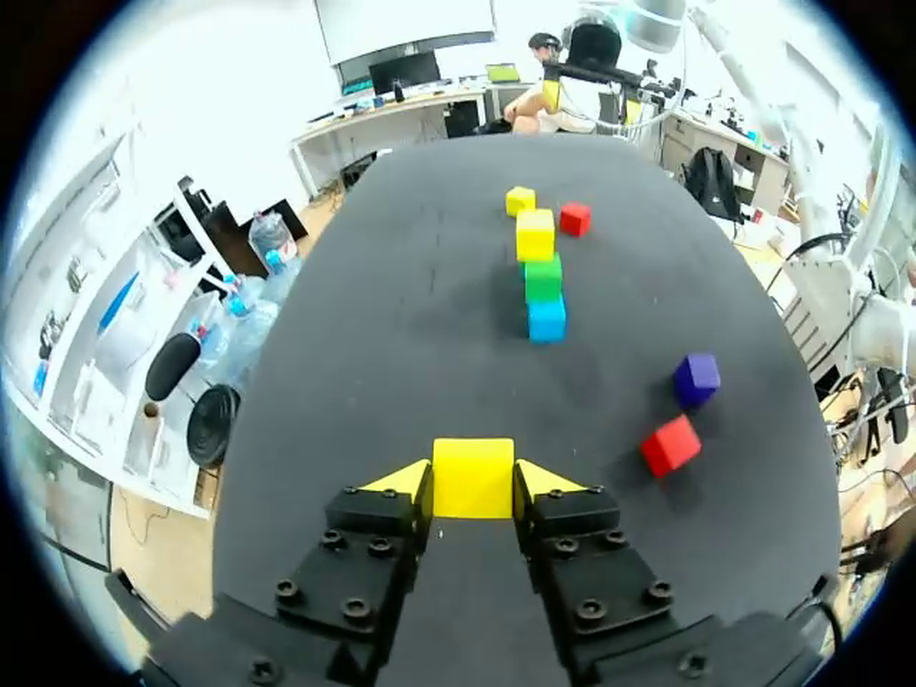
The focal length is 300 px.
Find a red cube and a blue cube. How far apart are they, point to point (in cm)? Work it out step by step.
Red cube: at (673, 444), depth ≈ 16.9 cm
Blue cube: at (548, 314), depth ≈ 24.6 cm
Difference across the image ≈ 12.2 cm
Depth difference = 24.6 - 16.9 = 7.7 cm
Total distance = √(difference across the image² + depth difference²) = √(12.2² + 7.7²) = 14.4 cm
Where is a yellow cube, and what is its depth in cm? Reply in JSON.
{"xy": [473, 468], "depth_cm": 11.2}
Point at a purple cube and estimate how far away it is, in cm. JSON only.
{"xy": [697, 379], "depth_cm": 19.1}
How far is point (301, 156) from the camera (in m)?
2.056
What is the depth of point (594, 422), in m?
0.219
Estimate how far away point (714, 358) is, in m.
0.229
